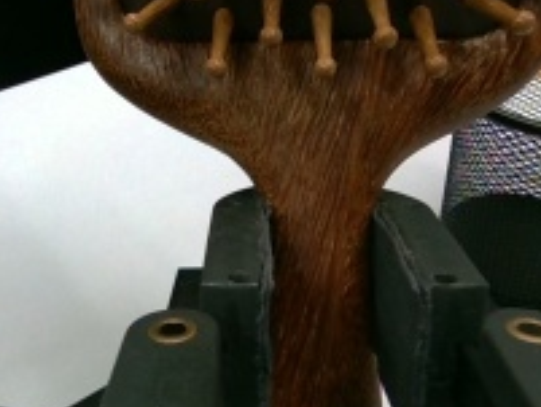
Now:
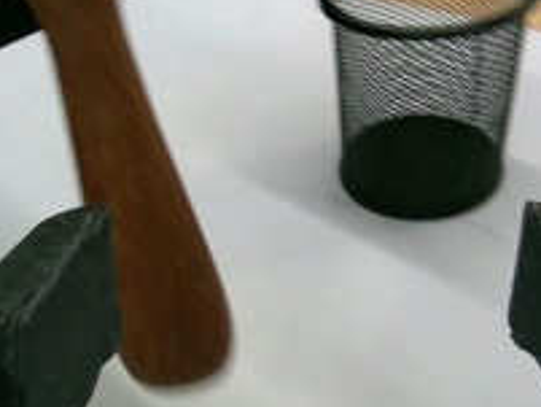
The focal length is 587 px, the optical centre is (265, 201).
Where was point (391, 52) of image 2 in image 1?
[528, 144]
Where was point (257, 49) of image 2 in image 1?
hidden
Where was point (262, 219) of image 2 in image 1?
hidden
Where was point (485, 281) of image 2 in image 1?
out of view
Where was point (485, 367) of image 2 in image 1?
out of view
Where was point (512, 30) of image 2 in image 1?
out of view
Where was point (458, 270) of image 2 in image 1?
out of view
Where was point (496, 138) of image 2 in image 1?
out of view
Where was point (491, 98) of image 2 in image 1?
out of view
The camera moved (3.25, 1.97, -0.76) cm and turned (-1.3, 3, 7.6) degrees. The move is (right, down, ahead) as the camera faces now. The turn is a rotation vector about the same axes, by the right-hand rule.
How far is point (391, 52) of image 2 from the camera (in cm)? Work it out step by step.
Match in image 1: (528, 144)
Lens distortion: small
Without the rotation = (528, 144) rotated by (1.3, -3, -7.6) degrees = (482, 100)
Parallax in x = 482 - 391 = 91 px
Pixels from centre = 482 - 265 = 217 px
Depth = (focal length * move right - pixels from centre * move ahead) / parallax = (587 * 3.25 - 217 * (-0.76)) / 91 = (1907.75 - (-164.92)) / 91 = 2072.67 / 91 = 22.8 cm
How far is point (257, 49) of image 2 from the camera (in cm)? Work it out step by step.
Match in image 1: hidden, so can't triangulate
Estimated depth: about 44.1 cm
